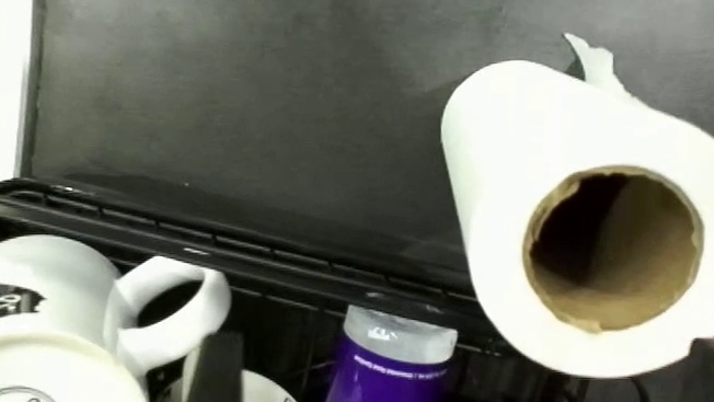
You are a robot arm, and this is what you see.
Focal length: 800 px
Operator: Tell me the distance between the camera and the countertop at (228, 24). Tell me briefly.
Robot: Estimated at 39.4 cm.
